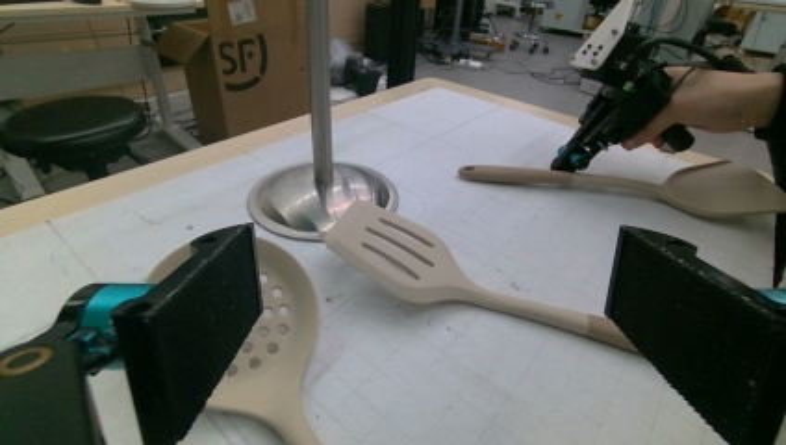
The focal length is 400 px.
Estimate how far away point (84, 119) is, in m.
1.014
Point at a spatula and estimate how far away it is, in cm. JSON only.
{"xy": [397, 253], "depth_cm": 29.6}
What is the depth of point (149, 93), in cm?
201.6
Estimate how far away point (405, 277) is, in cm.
28.2
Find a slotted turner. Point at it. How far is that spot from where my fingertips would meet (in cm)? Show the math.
Where the fingertips would meet: pixel (427, 248), depth ≈ 11.4 cm
Slotted turner: pixel (258, 390), depth ≈ 22.6 cm
Forward = object depth - fingertip depth = 22.6 - 11.4 = 11.2 cm
Right of the fingertips ≈ -8.6 cm
Down from the fingertips ≈ 8.7 cm
Distance = √(forward² + right² + down²) = √(11.2² + (-8.6)² + 8.7²) = 16.6 cm
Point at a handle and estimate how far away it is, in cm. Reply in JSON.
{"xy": [486, 173], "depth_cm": 44.8}
